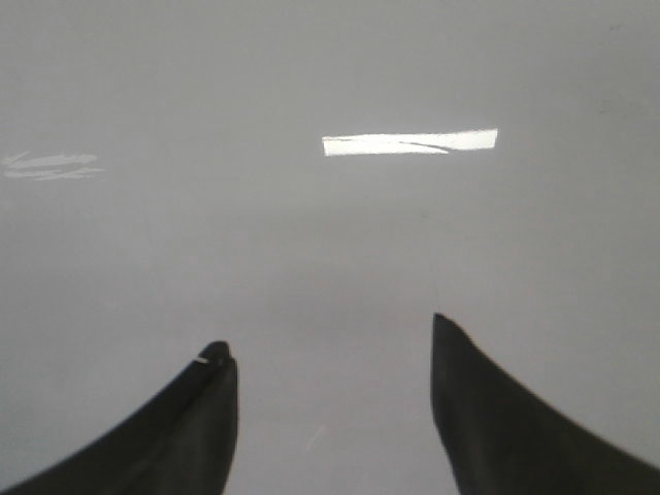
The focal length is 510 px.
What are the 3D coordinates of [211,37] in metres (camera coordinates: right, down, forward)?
(-0.086, -0.148, 0.381)

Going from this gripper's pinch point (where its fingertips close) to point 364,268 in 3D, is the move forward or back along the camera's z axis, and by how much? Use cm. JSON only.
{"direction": "forward", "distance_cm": 27.2}

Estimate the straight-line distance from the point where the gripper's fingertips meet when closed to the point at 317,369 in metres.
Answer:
0.294

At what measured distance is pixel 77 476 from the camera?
0.066 m

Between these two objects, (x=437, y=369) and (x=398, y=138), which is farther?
(x=398, y=138)

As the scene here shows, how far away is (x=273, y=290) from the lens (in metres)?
0.396

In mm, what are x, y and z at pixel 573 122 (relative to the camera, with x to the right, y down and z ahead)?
(176, -81, 366)

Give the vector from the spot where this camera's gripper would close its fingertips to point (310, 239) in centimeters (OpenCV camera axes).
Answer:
(-1.5, -2.9, 27.3)

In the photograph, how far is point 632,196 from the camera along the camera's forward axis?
368 millimetres

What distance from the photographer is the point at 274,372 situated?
40.4cm

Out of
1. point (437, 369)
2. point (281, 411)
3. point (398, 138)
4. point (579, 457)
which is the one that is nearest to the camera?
point (579, 457)

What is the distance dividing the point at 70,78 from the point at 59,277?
0.156m

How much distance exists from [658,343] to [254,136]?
1.110 ft

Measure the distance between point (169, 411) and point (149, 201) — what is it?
33.9 centimetres

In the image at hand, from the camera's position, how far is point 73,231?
40.6 cm

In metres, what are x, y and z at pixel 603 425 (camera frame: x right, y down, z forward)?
(0.211, 0.145, 0.390)

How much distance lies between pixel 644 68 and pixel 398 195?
19.0 centimetres

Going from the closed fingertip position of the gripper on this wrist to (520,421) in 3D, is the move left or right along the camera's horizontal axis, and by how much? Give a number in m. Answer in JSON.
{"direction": "right", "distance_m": 0.026}

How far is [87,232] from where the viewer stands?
15.93 inches

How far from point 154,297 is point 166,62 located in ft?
0.596

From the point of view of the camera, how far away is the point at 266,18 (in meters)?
0.376

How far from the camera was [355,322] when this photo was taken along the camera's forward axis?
0.393 meters

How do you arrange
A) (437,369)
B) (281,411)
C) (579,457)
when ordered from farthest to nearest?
(281,411), (437,369), (579,457)

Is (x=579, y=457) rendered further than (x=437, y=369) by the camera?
No

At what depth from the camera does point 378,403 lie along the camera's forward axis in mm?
401

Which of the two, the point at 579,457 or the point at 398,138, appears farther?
the point at 398,138

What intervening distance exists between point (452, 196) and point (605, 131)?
116 millimetres
